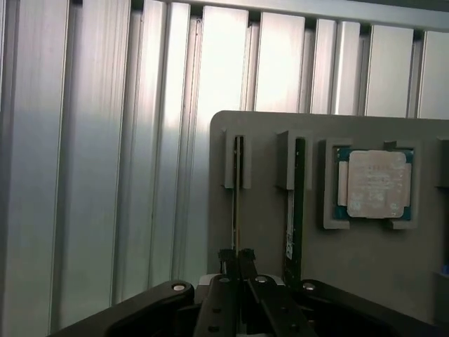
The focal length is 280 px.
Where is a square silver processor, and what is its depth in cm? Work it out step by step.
Location: (376, 193)
Opposite edges: (373, 217), (375, 150)
Size in pixels = √((375 - 373)² + (217 - 150)²) = 67 px
True size ≈ 4.3 cm
Distance = focal length × true size / size in pixels = 280 × 4.3 / 67 = 18.0 cm
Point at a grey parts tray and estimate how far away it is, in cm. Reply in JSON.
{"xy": [386, 261], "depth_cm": 19.0}
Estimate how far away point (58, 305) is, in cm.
18.4
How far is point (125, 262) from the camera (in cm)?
18.7
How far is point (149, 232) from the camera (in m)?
0.187
